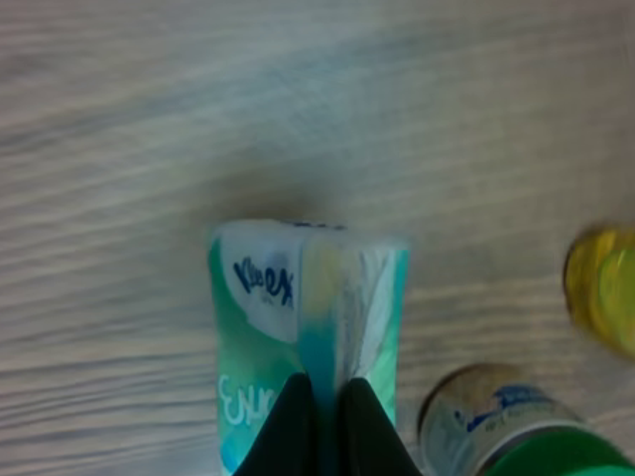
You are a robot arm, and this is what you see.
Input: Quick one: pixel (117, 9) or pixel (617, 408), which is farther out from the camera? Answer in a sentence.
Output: Pixel (617, 408) is further away.
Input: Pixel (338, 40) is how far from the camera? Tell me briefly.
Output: About 0.197 m from the camera.
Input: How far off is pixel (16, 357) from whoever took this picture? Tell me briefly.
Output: 0.201 m from the camera.
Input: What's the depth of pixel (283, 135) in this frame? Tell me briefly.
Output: Approximately 0.200 m.
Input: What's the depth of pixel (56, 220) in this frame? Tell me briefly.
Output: Approximately 0.196 m.
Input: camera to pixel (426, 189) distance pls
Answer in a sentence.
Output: That's 0.208 m.
